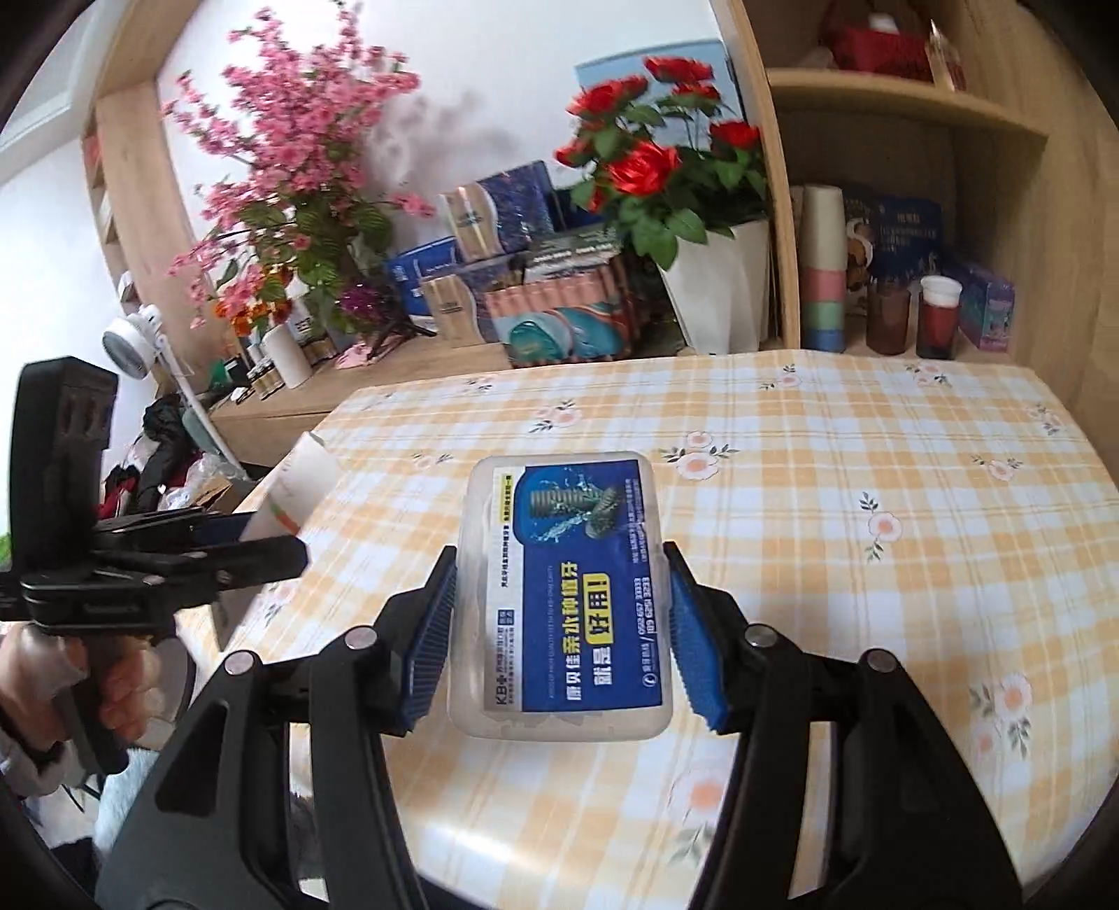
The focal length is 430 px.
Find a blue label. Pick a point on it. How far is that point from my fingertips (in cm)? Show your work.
Where the fingertips would meet: at (564, 567), depth ≈ 12.9 cm
Blue label: at (588, 652), depth ≈ 9.1 cm
Ahead = object depth − fingertip depth = 9.1 − 12.9 = -3.8 cm
Right of the fingertips ≈ 0.5 cm
Down from the fingertips ≈ 1.0 cm
Straight-line distance = √(ahead² + right² + down²) = √((-3.8)² + 0.5² + 1.0²) = 4.0 cm
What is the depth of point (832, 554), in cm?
26.0
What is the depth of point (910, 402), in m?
0.354
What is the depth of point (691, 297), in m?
0.524
